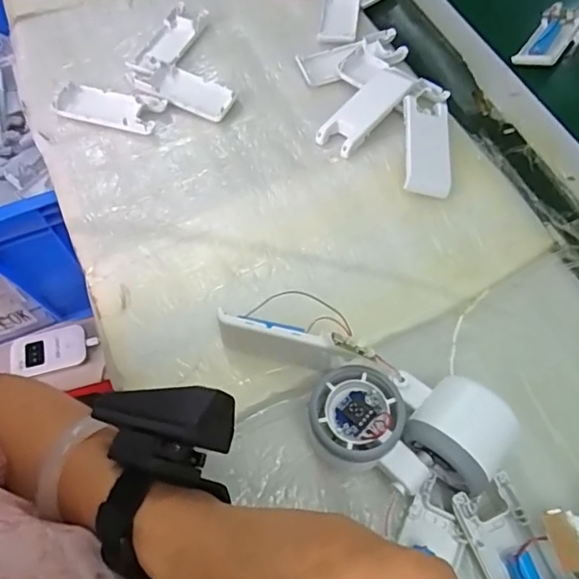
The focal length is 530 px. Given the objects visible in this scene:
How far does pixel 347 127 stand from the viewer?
18.72 inches

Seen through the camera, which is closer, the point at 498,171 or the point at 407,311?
the point at 407,311

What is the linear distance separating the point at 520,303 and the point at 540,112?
0.210 m

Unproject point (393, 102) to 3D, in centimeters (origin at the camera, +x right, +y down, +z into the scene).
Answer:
(9.5, -17.1, 48.1)

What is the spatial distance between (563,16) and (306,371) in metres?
0.465

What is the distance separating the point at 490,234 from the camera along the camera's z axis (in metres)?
0.424

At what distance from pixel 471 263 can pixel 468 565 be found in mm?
213

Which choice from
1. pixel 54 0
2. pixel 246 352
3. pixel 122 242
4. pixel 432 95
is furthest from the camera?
pixel 54 0

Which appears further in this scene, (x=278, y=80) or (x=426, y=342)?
(x=278, y=80)

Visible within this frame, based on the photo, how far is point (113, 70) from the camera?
1.719 feet

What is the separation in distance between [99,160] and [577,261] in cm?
41.9

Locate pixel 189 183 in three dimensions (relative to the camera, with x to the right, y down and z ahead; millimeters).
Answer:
(-89, -94, 466)

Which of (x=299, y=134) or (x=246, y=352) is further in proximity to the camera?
(x=299, y=134)

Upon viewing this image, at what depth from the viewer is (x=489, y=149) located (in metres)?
0.477

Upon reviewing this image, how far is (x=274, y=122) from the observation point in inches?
19.66

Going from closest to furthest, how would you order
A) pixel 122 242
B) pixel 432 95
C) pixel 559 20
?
pixel 122 242, pixel 432 95, pixel 559 20

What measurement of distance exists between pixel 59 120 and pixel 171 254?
0.199 meters

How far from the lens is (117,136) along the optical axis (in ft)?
1.621

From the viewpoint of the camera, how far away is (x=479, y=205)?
437 mm

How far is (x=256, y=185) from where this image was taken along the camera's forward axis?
463mm

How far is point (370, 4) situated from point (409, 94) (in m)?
0.166

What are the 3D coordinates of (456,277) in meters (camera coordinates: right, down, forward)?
(0.130, -0.009, 0.409)

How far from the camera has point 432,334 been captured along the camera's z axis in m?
0.394
